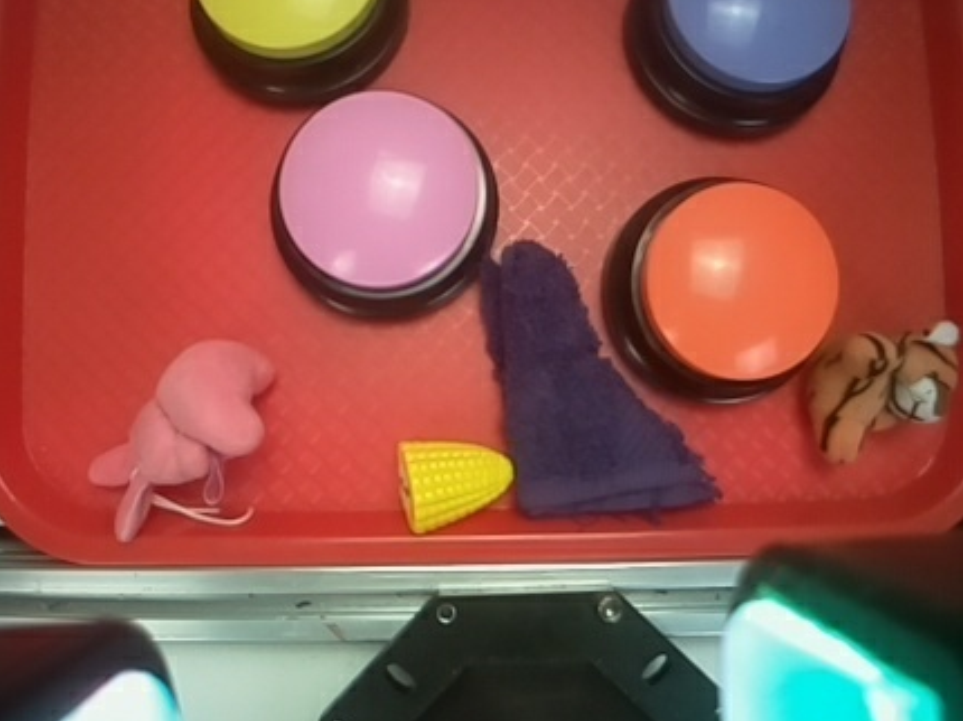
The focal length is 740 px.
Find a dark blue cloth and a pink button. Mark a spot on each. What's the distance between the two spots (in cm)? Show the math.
Dark blue cloth: at (572, 401), depth ≈ 28.4 cm
Pink button: at (381, 193), depth ≈ 26.5 cm
Gap in the image plane ≈ 10.3 cm
Depth gap = 28.4 - 26.5 = 1.9 cm
Distance = √(gap in the image plane² + depth gap²) = √(10.3² + 1.9²) = 10.5 cm
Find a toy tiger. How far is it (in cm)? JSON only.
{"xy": [879, 388], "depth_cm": 27.4}
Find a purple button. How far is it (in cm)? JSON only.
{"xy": [753, 3], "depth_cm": 26.3}
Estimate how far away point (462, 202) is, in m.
0.27
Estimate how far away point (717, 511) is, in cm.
28.9
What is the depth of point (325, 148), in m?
0.27
